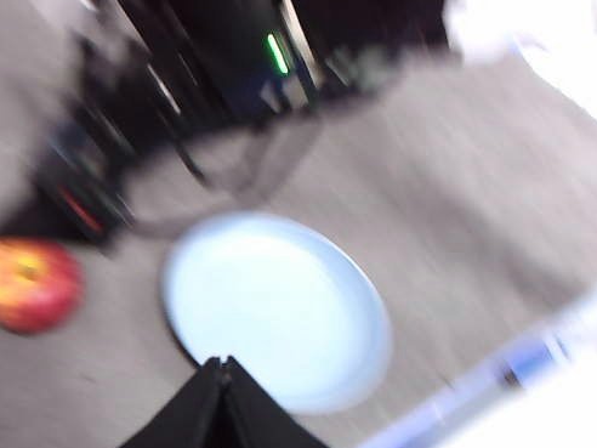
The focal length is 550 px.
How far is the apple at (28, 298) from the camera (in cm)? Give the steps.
Actual span ≈ 6.9 cm
Endpoints: (28, 239), (28, 332)
Span in the image = 332 - 239 = 93 px
Depth = focal length * actual span / span in the image = 550 * 6.9 / 93 = 40.8 cm
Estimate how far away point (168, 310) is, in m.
0.480
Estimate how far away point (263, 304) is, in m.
0.498
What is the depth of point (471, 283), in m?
0.581
